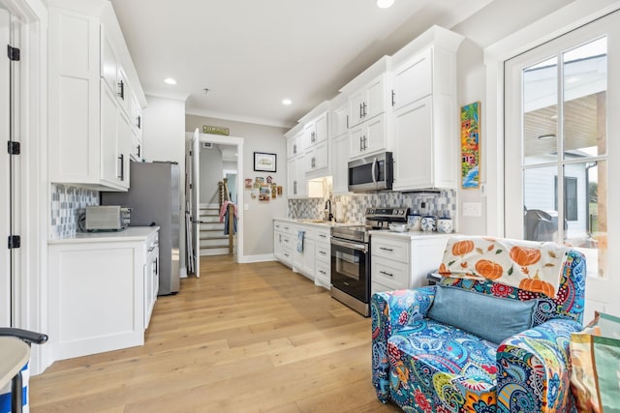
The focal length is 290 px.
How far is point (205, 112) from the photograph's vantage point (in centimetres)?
518

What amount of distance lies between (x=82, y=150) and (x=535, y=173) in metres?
3.39

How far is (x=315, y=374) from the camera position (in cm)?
188

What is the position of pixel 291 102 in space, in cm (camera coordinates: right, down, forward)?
(-31, -174, 475)

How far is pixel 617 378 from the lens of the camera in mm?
998

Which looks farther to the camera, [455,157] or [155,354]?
[455,157]

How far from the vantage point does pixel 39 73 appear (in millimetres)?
1933

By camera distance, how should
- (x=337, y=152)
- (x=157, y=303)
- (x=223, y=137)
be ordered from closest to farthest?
(x=157, y=303) → (x=337, y=152) → (x=223, y=137)

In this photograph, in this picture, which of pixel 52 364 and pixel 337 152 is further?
pixel 337 152

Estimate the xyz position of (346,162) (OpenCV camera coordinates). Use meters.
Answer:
(0.48, -0.59, 3.77)

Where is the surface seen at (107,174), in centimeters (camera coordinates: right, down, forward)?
(-165, -26, 232)

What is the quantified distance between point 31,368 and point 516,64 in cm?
410

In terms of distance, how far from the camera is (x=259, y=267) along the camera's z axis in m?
5.07

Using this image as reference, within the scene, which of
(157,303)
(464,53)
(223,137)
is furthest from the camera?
(223,137)

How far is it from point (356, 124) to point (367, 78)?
519 millimetres

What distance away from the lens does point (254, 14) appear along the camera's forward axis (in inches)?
102

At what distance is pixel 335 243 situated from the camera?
3.39 metres

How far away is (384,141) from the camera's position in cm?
302

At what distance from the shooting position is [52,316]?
2043 mm

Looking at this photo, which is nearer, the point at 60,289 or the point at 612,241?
the point at 612,241

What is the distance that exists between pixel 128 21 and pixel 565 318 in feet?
12.9

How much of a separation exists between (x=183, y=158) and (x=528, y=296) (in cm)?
445

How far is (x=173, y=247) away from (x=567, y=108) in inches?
159
